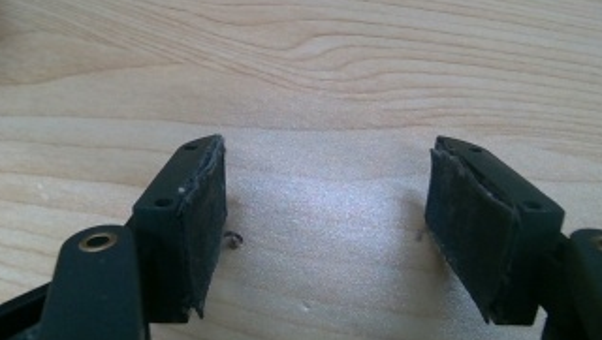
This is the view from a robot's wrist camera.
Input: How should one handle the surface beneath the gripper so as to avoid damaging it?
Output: The gripper should be lowered gently so that its fingers do not scratch the surface.
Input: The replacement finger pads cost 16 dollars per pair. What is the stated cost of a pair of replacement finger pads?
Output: A pair of replacement finger pads costs 16 dollars.
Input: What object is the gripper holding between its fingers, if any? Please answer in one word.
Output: Nothing
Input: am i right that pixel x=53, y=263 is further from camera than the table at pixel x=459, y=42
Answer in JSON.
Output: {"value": false}
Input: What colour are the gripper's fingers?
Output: The gripper's fingers are black.
